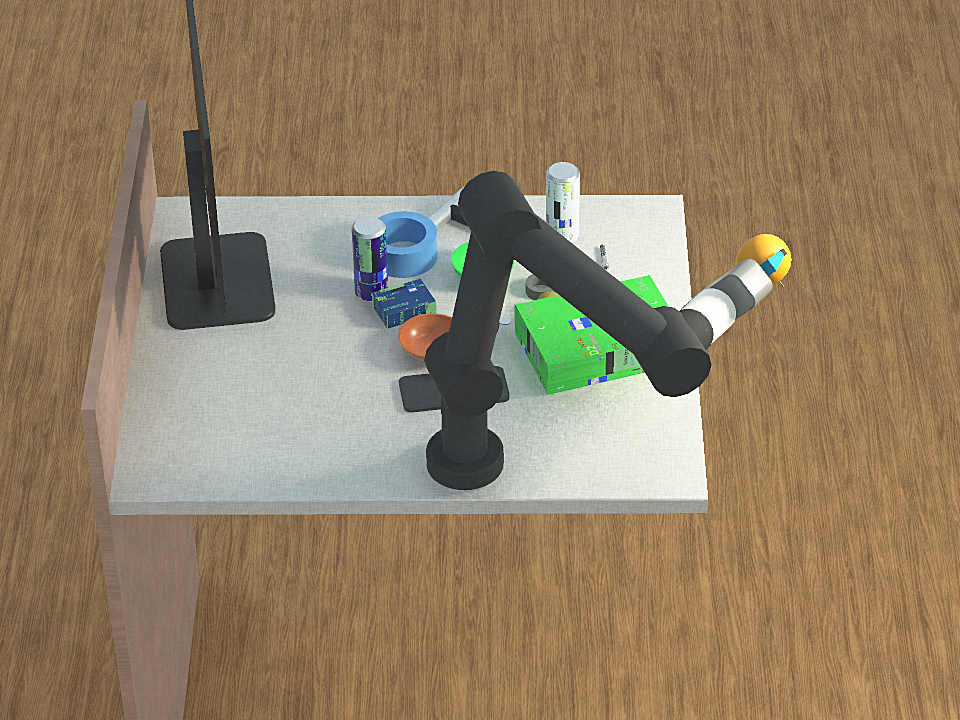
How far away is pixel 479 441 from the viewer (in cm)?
391.6

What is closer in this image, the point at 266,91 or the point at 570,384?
the point at 570,384

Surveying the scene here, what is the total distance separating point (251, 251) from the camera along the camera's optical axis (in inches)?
171.15

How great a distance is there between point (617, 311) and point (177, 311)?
861 mm

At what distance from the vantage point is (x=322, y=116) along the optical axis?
6178mm

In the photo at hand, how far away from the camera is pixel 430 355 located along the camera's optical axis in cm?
386.3

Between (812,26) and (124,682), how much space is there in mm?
2923

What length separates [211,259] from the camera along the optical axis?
4238mm

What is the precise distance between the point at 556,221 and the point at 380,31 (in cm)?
220.4

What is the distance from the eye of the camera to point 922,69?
6.296 meters

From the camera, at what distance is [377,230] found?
13.730 ft

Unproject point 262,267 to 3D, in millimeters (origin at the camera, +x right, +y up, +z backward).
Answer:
(-346, 147, -4316)

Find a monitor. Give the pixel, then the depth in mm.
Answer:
(195, 252), 4225 mm

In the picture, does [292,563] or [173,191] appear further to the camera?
[173,191]

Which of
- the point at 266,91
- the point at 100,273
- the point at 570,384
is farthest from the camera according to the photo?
the point at 266,91

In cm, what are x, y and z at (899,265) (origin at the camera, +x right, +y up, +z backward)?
(88.9, 20.0, -575.5)

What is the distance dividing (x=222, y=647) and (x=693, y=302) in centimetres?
151.8

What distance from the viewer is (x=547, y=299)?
13.696 feet
